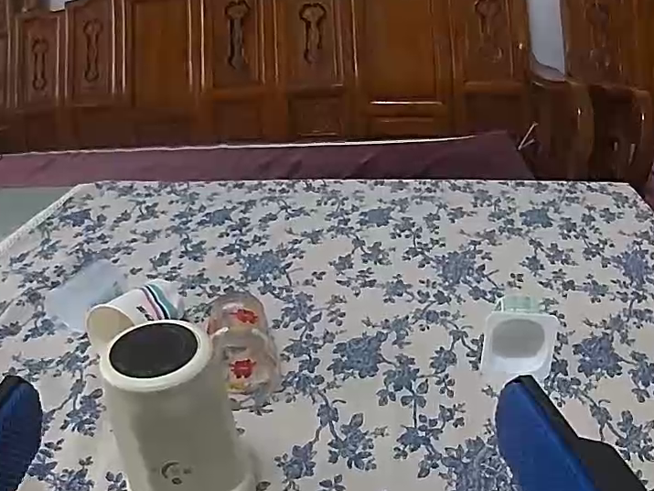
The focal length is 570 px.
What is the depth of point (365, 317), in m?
0.559
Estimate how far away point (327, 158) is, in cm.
136.0
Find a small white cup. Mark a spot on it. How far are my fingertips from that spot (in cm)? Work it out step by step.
Where the fingertips would meet: at (273, 382), depth: about 12.9 cm
Small white cup: at (152, 301), depth: about 53.2 cm
Forward = object depth - fingertip depth = 53.2 - 12.9 = 40.3 cm
Right of the fingertips: about -11.3 cm
Down from the fingertips: about 3.5 cm
Total distance = sqrt(forward^2 + right^2 + down^2) = sqrt(40.3^2 + (-11.3)^2 + 3.5^2) = 42.0 cm
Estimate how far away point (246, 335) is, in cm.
45.3
